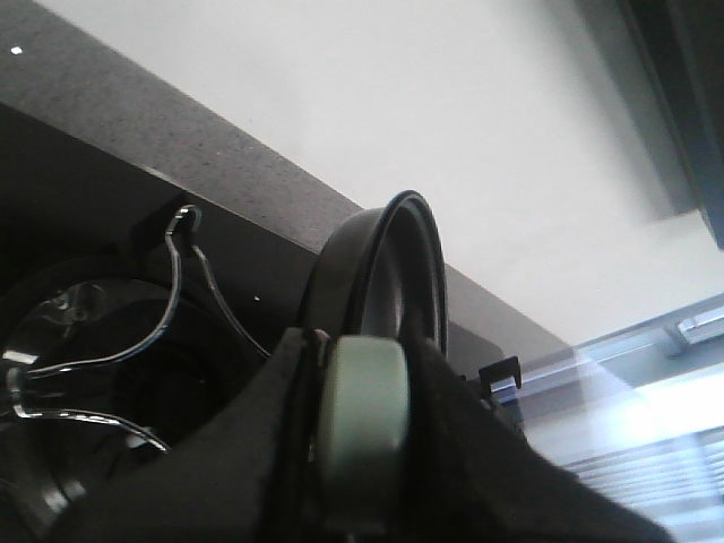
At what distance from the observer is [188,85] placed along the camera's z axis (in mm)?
446

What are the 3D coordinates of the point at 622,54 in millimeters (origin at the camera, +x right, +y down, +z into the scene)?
(221, -163, 477)

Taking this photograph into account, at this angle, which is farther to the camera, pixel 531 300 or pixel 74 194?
pixel 531 300

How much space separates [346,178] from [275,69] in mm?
163

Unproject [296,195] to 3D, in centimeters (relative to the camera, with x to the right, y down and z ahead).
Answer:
(-6.3, -4.9, 53.2)

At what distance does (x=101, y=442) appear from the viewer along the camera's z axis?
0.230m

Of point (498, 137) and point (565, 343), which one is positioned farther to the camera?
point (565, 343)

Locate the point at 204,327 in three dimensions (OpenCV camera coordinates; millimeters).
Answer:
(-88, 45, 309)

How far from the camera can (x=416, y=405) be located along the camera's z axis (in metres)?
0.098

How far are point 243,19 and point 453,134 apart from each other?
0.747 ft

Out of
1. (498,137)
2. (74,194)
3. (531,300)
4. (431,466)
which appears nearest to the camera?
(431,466)

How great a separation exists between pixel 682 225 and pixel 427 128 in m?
0.444

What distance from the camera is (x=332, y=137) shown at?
523 mm

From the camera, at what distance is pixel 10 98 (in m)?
0.316

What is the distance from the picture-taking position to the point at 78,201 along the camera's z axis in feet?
1.051

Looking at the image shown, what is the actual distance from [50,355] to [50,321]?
0.019 metres

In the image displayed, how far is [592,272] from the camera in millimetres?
852

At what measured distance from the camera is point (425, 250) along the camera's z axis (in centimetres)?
25.7

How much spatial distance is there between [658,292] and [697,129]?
53.0 centimetres

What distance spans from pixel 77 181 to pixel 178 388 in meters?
0.140

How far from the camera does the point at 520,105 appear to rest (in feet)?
1.688

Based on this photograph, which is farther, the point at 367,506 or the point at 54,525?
the point at 367,506

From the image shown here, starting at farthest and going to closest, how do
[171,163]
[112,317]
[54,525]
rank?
[171,163] → [112,317] → [54,525]
